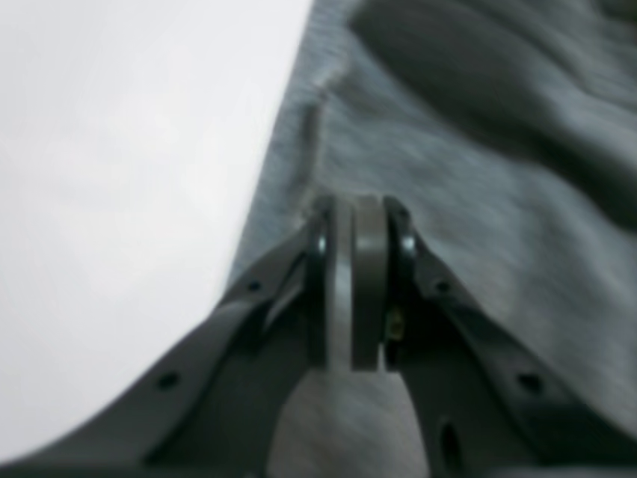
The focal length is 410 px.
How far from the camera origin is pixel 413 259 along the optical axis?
0.088m

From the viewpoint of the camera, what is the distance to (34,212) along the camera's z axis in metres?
0.216

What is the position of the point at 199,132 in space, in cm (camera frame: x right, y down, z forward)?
(-5.5, -5.0, 19.8)

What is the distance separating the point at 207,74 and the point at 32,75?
95 millimetres

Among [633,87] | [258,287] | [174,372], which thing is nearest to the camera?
[174,372]

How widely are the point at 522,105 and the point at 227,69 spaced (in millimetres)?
132

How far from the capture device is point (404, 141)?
0.165 metres

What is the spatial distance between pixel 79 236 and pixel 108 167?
0.120 ft

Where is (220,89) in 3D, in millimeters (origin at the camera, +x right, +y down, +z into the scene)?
(-45, -70, 196)

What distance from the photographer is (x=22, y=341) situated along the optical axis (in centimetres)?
21.3

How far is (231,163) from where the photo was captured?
0.193 metres

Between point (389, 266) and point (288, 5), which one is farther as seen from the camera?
point (288, 5)

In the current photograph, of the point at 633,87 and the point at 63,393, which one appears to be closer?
the point at 633,87

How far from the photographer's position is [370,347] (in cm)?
9.4

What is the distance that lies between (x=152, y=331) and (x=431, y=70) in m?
0.171

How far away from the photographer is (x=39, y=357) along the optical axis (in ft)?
0.690

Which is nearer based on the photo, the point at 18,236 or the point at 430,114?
the point at 430,114

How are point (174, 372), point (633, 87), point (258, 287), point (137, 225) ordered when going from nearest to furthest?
point (174, 372) < point (258, 287) < point (633, 87) < point (137, 225)

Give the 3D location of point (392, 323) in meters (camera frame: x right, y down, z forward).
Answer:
(0.017, 0.020, 0.092)

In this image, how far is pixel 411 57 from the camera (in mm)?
166

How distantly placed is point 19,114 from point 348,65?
6.79 inches

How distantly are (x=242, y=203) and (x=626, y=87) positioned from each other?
0.167 meters

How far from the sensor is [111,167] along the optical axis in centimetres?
20.7
